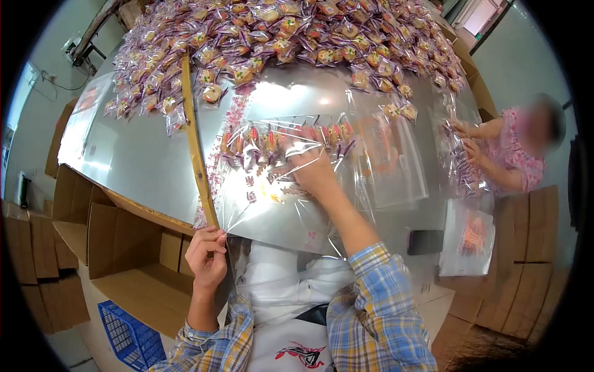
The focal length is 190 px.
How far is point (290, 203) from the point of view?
0.474 meters

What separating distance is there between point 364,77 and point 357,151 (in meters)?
0.273

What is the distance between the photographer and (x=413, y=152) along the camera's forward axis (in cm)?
54.8

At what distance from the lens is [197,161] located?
1.468 feet

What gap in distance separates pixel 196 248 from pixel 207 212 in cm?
16.3

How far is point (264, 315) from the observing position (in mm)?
423

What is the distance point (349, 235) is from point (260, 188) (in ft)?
0.788

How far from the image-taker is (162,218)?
1.461 ft

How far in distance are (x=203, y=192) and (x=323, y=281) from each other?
0.412 meters

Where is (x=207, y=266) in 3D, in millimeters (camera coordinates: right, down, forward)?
(-150, 144, 285)

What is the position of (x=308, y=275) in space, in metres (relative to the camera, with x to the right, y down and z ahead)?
(0.047, 0.282, 0.544)

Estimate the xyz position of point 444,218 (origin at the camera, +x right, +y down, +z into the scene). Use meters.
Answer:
(0.524, 0.117, 0.499)

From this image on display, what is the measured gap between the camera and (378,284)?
0.877ft

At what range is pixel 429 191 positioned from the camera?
1.715ft

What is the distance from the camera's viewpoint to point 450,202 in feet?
1.656

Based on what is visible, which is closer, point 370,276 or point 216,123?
point 370,276

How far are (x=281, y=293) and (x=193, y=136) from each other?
482mm

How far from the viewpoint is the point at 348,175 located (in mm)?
508

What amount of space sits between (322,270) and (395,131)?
1.661ft
